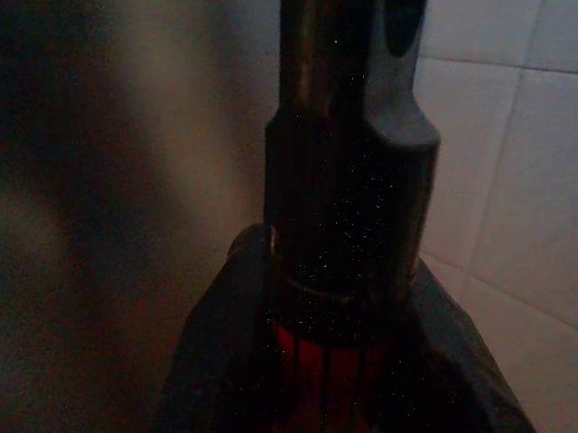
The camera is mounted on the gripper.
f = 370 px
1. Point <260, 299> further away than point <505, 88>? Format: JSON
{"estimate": false}
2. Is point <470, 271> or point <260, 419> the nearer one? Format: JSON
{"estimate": "point <260, 419>"}
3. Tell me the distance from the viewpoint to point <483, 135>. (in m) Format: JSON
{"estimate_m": 0.335}
